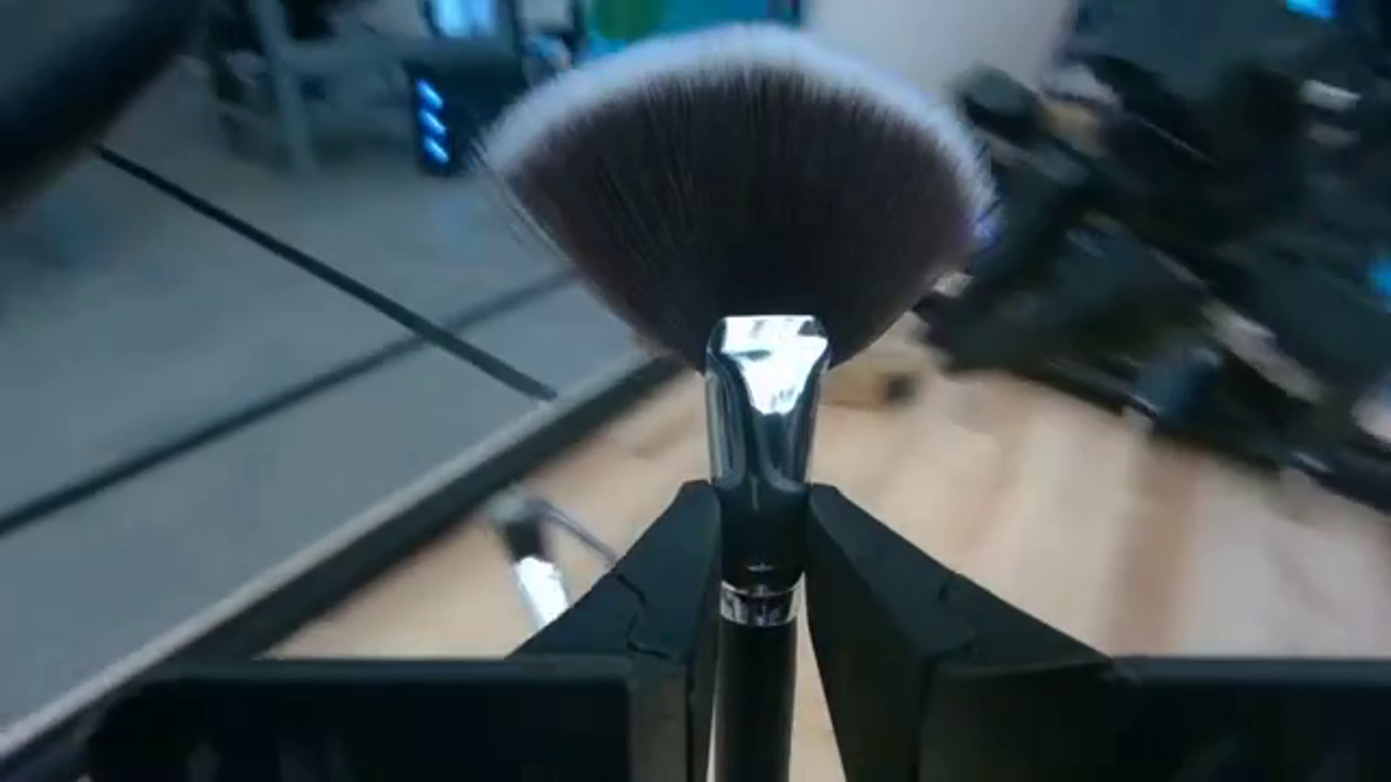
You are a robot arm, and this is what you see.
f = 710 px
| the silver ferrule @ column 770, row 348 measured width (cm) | 1.4 |
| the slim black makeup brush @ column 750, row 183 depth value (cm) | 9.9 |
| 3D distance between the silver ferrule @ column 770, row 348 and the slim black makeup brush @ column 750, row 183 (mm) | 23 |
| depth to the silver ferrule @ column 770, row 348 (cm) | 10.1 |
